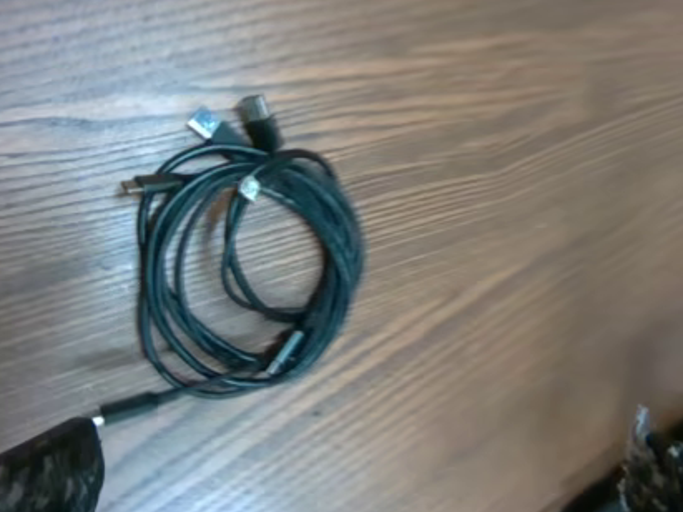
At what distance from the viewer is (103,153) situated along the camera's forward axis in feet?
0.898

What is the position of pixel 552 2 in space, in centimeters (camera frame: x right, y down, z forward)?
(16.1, -19.3, 40.2)

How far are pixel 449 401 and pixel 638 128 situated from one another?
11.38 inches

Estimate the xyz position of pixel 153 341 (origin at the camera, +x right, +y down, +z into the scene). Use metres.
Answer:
(-0.098, 0.045, 0.287)

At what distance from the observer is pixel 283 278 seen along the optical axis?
1.036ft

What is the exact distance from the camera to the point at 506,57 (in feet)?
1.257

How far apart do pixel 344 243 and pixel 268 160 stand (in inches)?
2.58

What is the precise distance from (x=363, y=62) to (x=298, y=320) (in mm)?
162

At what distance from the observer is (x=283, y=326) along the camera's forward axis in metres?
0.317

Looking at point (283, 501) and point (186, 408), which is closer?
point (186, 408)

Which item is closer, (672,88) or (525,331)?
(525,331)

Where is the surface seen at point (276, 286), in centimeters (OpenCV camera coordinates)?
(-3.7, 1.8, 31.5)

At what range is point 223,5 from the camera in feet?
0.974

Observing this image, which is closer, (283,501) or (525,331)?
(283,501)

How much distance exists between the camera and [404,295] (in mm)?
352

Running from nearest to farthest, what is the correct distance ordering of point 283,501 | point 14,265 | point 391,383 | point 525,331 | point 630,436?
point 14,265, point 283,501, point 391,383, point 525,331, point 630,436

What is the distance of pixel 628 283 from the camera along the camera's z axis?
0.450 metres

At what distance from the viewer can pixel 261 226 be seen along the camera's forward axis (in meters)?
0.310

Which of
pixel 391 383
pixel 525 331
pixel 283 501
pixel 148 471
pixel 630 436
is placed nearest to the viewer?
pixel 148 471

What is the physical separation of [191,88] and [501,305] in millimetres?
251

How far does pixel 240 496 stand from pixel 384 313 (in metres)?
0.137

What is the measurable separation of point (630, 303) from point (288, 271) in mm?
313

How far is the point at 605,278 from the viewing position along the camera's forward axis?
43.7cm
